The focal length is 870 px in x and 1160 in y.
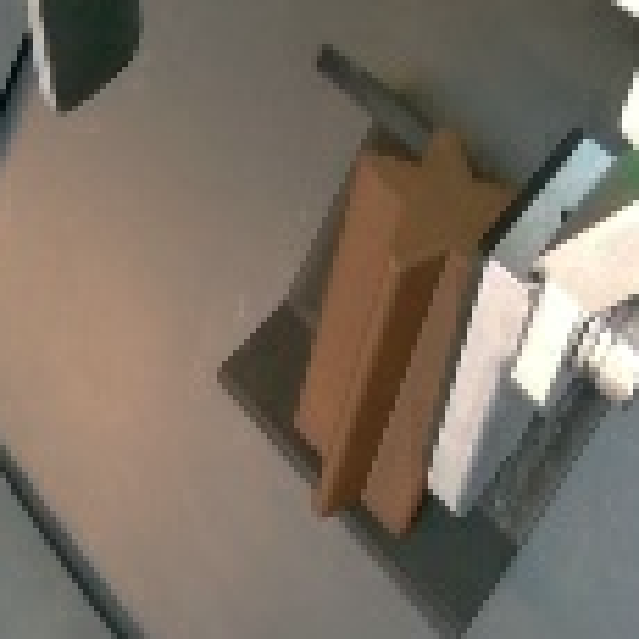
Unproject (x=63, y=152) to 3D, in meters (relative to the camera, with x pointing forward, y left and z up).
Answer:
(0.418, 0.126, 0.061)

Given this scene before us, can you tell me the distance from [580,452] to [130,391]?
0.659 ft

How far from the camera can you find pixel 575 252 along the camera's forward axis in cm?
11.1

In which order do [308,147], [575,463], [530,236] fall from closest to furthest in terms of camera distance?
[530,236] < [575,463] < [308,147]

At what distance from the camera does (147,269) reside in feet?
1.31

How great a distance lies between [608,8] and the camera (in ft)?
1.07

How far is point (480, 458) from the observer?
133mm

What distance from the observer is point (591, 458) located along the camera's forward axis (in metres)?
0.33

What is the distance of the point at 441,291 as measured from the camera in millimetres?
261

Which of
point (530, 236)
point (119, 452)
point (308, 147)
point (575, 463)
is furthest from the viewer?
point (119, 452)

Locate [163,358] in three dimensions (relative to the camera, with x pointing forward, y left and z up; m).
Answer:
(0.398, 0.073, -0.014)

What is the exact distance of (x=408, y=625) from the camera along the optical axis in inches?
13.98

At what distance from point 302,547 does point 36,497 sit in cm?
15.1

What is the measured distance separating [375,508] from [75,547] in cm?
17.7

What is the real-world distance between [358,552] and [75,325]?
16.3 cm

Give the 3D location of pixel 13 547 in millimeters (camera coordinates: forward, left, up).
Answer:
(412, 152, -85)

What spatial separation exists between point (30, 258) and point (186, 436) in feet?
0.36

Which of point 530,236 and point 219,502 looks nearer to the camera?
point 530,236

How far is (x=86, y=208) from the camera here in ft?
1.36

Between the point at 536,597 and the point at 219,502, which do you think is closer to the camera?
the point at 536,597

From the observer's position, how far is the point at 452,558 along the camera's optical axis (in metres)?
0.32

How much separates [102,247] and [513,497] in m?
0.21
